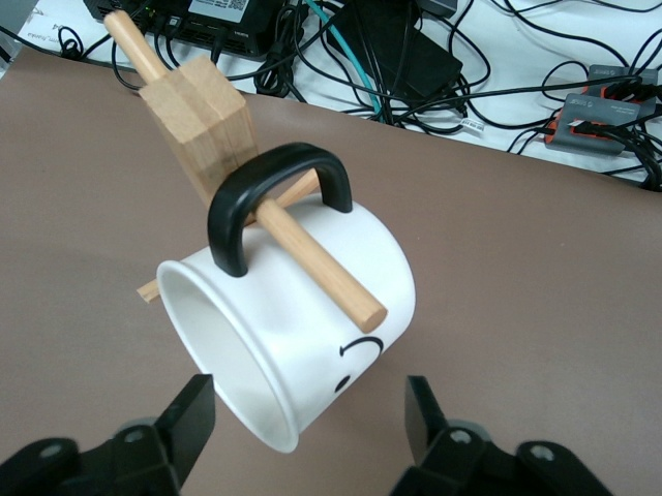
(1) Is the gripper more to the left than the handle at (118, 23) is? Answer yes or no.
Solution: No
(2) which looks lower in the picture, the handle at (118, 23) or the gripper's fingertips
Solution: The gripper's fingertips
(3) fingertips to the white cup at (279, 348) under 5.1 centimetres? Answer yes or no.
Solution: Yes
